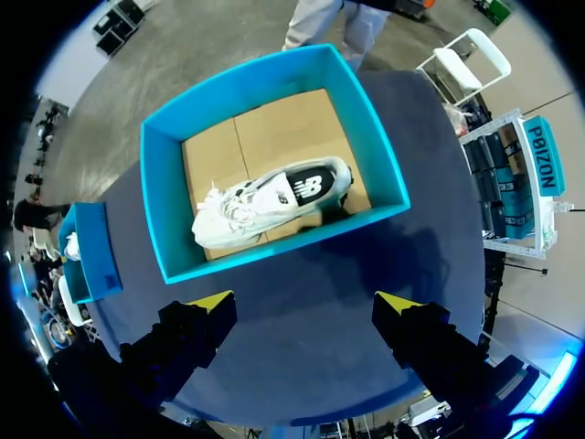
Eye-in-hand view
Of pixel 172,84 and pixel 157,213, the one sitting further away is pixel 172,84.
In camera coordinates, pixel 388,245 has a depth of 0.362 m.
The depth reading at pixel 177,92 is 1.157 m.
